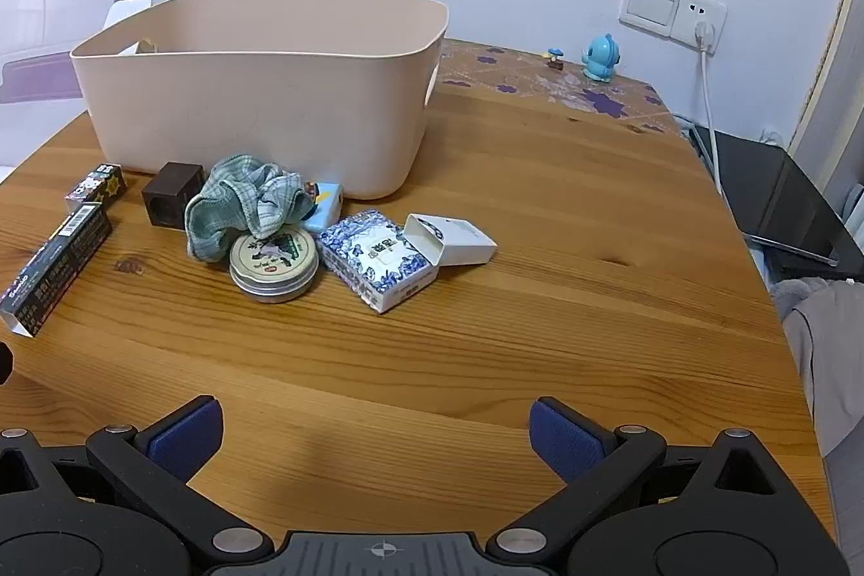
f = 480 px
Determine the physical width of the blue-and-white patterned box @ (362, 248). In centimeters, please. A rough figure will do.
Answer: 5 cm
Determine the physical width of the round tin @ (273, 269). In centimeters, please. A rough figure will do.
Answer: 5 cm
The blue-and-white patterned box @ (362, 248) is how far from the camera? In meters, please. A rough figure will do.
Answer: 0.29 m
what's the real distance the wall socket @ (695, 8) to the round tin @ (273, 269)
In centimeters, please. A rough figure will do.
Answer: 72 cm
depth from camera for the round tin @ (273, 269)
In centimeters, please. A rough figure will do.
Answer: 28 cm
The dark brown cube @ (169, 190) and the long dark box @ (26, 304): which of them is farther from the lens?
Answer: the dark brown cube
